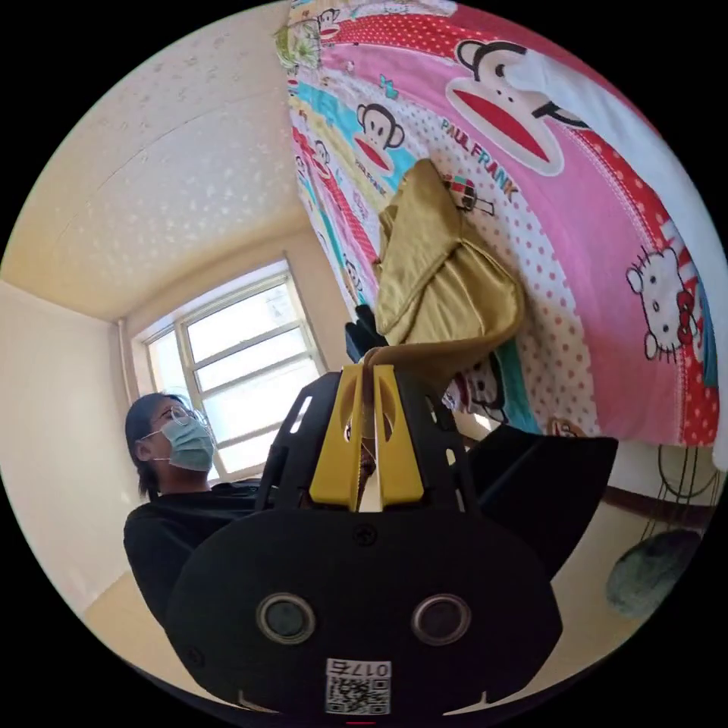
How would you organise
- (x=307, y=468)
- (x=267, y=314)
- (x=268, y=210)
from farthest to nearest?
(x=267, y=314) > (x=268, y=210) > (x=307, y=468)

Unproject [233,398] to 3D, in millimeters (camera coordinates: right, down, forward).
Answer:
(-1159, 237, 1674)

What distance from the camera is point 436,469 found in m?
0.07

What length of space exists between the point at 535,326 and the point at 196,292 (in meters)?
2.22

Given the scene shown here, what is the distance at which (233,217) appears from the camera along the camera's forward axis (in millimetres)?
1128

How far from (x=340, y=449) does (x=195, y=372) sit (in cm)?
221.9

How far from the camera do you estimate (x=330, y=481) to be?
6.3cm

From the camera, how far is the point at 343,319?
1587 millimetres

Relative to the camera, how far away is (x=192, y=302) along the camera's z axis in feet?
4.86

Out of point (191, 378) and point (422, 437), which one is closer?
point (422, 437)

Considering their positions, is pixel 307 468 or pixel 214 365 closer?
pixel 307 468

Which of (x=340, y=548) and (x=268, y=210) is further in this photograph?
(x=268, y=210)

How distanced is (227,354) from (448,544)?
2054 millimetres

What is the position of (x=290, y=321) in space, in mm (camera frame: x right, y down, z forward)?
(-637, -442, 1751)

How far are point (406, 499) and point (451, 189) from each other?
1.130 ft

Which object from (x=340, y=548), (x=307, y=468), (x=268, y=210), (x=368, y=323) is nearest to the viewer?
(x=340, y=548)

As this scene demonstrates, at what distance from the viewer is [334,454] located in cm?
7.0

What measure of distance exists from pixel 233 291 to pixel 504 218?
6.820 feet

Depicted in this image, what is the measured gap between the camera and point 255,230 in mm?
1376

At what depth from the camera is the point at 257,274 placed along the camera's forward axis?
1.59 m

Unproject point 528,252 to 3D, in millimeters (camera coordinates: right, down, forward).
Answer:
(175, -126, 162)

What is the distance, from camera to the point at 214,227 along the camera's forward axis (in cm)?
112.0

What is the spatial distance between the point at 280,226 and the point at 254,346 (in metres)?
1.06
